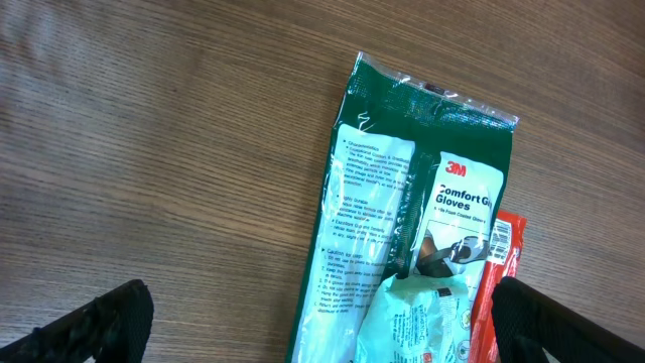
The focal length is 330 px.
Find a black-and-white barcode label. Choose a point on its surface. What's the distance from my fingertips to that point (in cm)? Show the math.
Where the fingertips would meet: pixel (320, 298), depth ≈ 9.5 cm
Black-and-white barcode label: pixel (500, 236), depth ≈ 23.8 cm
Forward = object depth - fingertip depth = 23.8 - 9.5 = 14.3 cm
Right of the fingertips ≈ 13.0 cm
Down from the fingertips ≈ 0.6 cm
Distance = sqrt(forward^2 + right^2 + down^2) = sqrt(14.3^2 + 13.0^2 + 0.6^2) = 19.3 cm
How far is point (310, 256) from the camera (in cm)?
19.7
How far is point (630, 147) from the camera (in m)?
0.29
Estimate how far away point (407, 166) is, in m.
0.21
